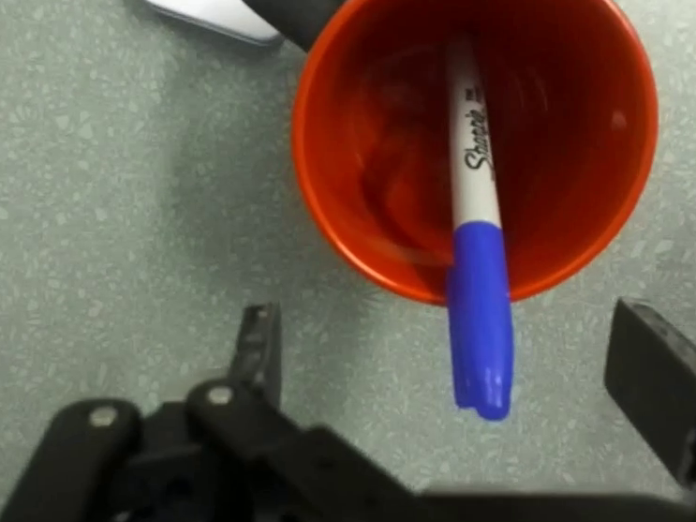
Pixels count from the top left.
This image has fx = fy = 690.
By my estimate, point (533, 336) is 11 inches from the camera.
Relative to the camera, point (281, 140) sits at a depth of 10 inches.
Looking at point (243, 349) and point (32, 398), the one further back is point (32, 398).
The depth of point (561, 520) is 4 inches.
